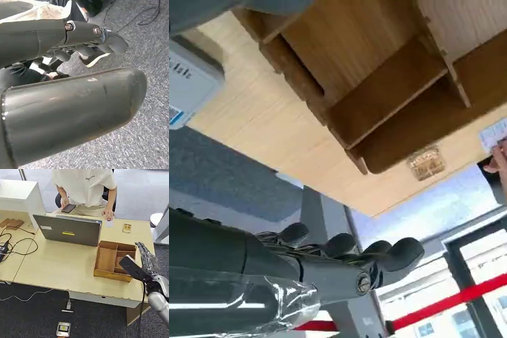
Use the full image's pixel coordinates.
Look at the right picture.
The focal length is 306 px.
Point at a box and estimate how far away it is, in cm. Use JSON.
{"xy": [395, 84], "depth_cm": 24.1}
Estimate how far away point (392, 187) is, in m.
0.597
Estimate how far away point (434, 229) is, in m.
3.192
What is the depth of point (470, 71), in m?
0.248
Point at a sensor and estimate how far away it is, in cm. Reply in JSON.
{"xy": [426, 162], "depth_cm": 54.4}
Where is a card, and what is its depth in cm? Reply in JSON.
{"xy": [494, 133], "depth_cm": 54.2}
